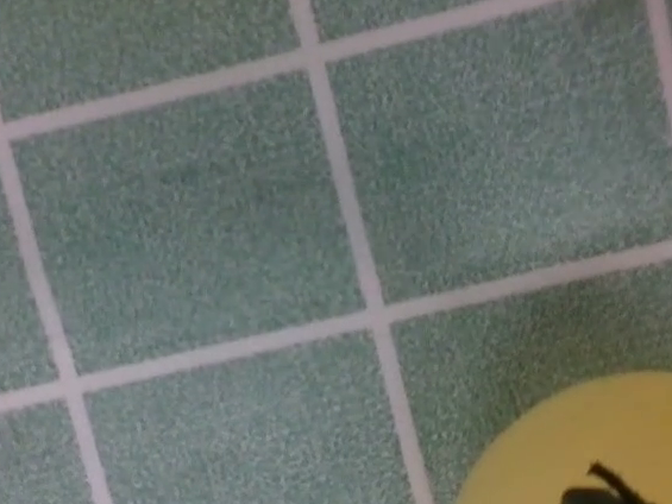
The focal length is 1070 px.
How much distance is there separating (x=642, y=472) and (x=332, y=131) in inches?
2.59

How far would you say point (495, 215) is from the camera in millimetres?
162

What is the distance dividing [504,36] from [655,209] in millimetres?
34

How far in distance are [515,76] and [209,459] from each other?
75 mm

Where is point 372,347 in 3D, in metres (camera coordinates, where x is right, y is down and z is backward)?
(0.006, 0.015, -0.165)

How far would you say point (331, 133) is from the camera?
162 millimetres

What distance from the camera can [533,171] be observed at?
16.1 cm

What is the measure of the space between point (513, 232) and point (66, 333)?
7.1cm

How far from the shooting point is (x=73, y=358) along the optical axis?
0.17m

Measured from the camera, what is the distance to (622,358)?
16.3cm

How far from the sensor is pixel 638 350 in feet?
0.53

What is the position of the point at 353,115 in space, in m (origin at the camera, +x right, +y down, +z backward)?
(0.003, -0.020, -0.162)

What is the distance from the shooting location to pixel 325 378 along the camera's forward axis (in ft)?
0.54

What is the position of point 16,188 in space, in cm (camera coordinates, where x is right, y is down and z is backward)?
(-4.9, -1.0, -16.5)

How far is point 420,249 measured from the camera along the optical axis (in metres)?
0.16

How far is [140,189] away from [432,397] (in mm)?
55

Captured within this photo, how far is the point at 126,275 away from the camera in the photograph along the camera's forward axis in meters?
0.17
